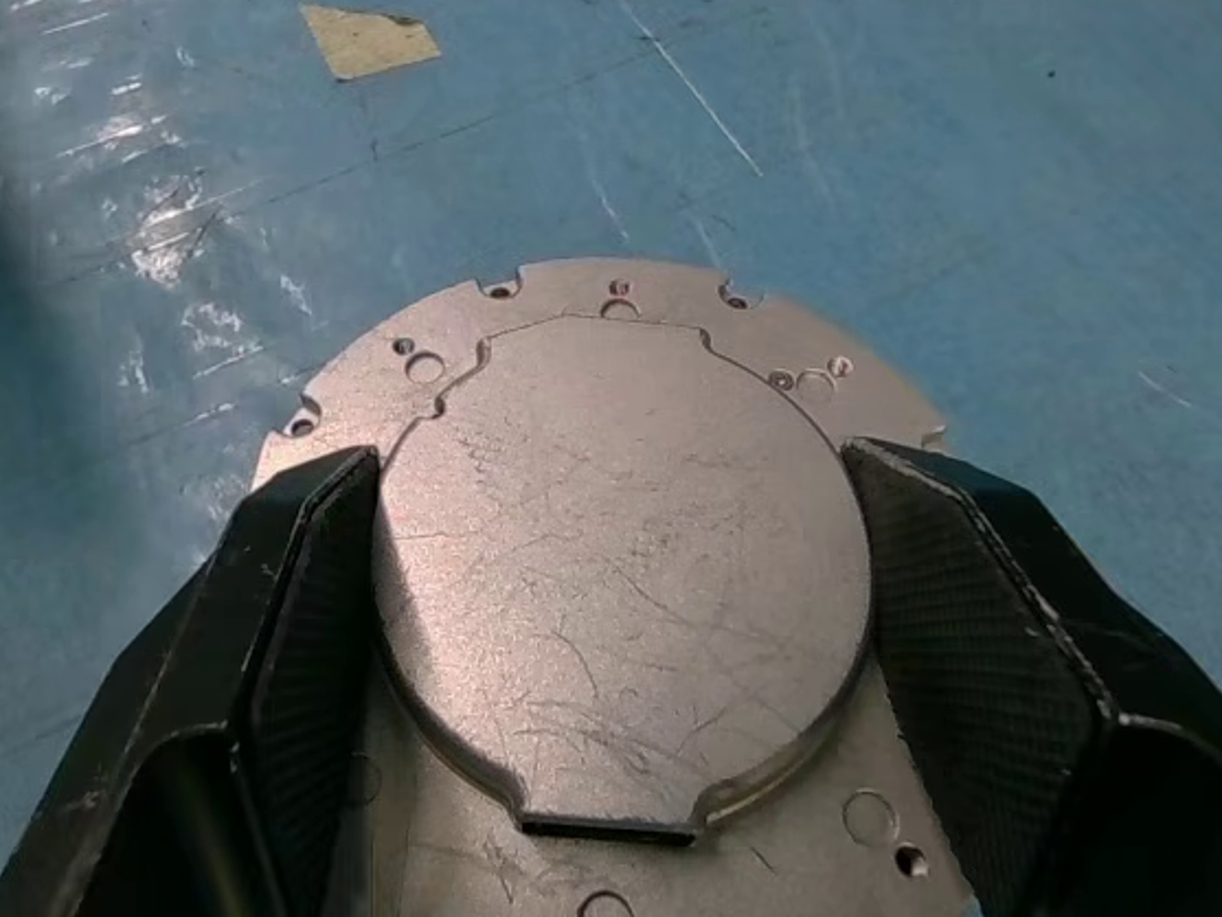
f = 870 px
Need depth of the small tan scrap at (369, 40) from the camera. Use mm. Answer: about 197 mm
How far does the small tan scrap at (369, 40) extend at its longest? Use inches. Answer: about 1.1 in
